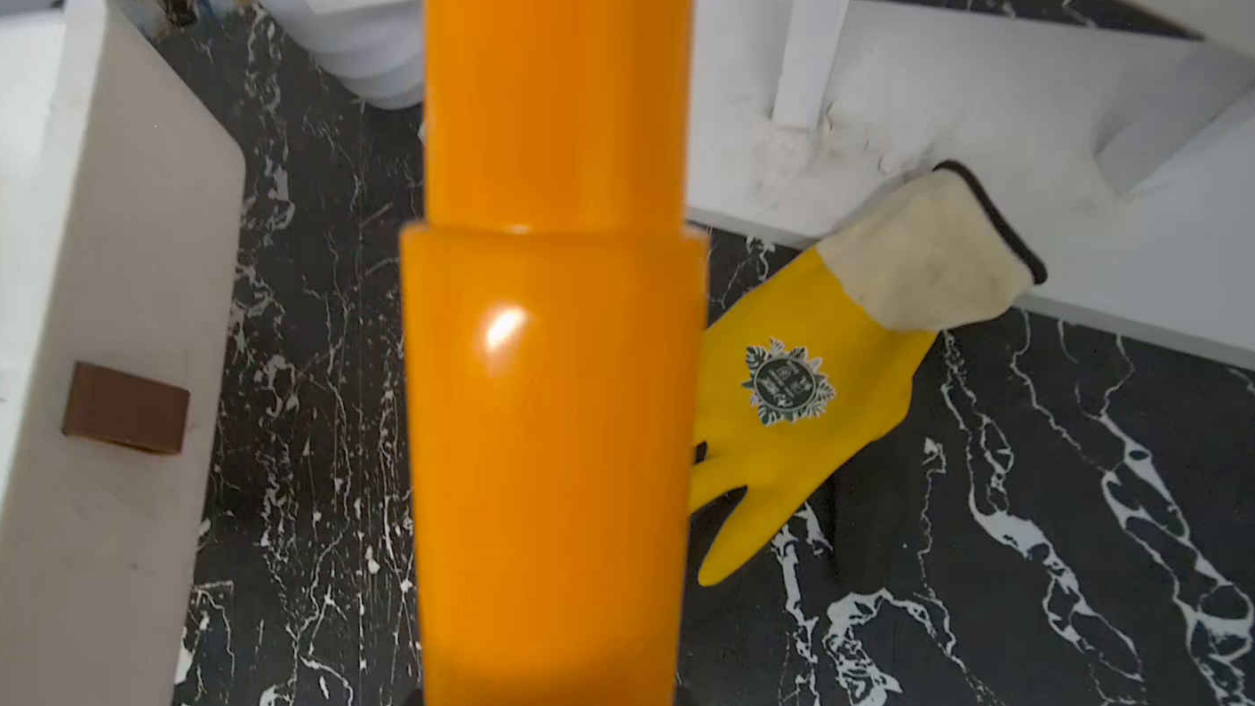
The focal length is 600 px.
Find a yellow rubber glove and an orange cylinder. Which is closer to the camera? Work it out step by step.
Yellow rubber glove: at (812, 354), depth: about 29.9 cm
Orange cylinder: at (552, 261), depth: about 5.8 cm
Depths: 5.8 < 29.9
Closer: orange cylinder
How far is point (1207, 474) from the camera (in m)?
0.265
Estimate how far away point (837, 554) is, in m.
0.285
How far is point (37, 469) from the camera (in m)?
0.152
